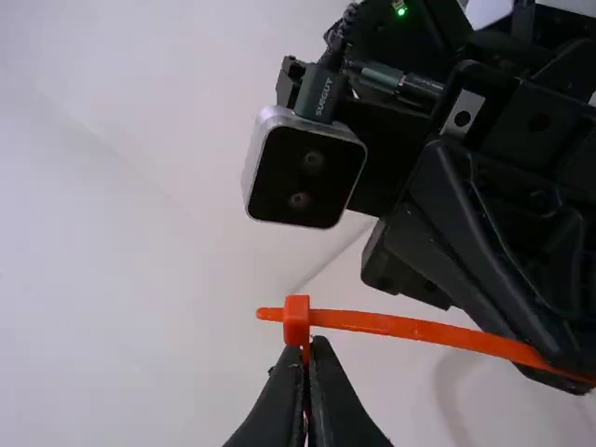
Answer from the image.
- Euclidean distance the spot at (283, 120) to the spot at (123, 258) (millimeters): 614
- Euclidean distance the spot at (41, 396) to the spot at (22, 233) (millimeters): 255
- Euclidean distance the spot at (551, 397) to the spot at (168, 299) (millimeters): 583
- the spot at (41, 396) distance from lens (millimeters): 397
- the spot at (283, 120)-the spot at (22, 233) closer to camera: spot at (283, 120)
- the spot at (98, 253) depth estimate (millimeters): 611
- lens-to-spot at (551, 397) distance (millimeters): 385
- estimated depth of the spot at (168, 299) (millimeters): 658
